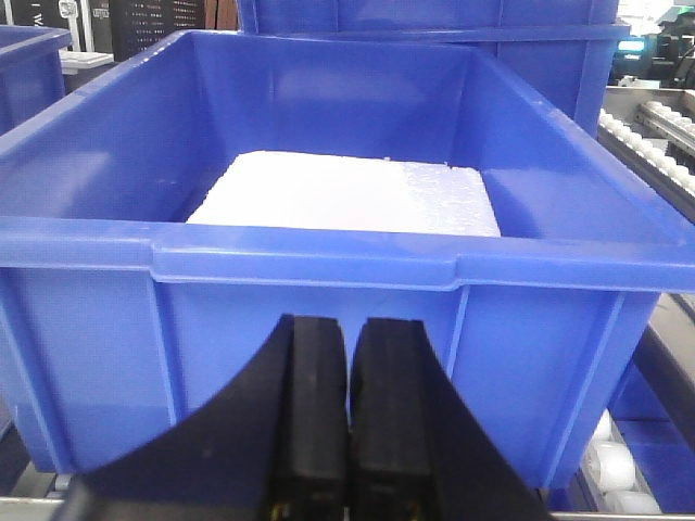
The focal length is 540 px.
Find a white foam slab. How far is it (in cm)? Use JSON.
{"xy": [348, 193], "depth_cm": 48.6}
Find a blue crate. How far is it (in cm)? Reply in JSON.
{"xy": [325, 294], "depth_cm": 23.9}
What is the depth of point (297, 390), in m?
0.090
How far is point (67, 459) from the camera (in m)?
0.298
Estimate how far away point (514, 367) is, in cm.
26.9
